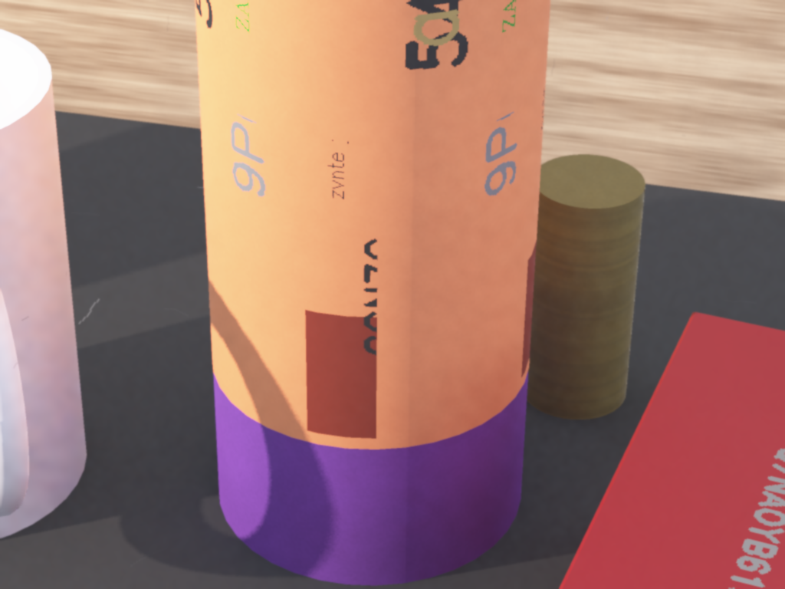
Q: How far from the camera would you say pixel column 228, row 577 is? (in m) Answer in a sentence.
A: Relative to the camera, pixel column 228, row 577 sits at a depth of 0.455 metres.
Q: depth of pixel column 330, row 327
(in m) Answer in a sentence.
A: The camera's distance to pixel column 330, row 327 comes out to 0.415 metres.
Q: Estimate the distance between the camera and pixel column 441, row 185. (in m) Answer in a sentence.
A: Pixel column 441, row 185 sits 0.399 metres from the camera.
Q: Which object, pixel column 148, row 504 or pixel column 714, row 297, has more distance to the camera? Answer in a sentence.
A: Of pixel column 148, row 504 and pixel column 714, row 297, the more remote from the camera is pixel column 714, row 297.
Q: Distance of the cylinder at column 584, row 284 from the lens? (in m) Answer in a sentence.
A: From where the picture was taken, the cylinder at column 584, row 284 is about 0.487 metres away.
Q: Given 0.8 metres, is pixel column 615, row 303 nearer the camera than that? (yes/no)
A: yes
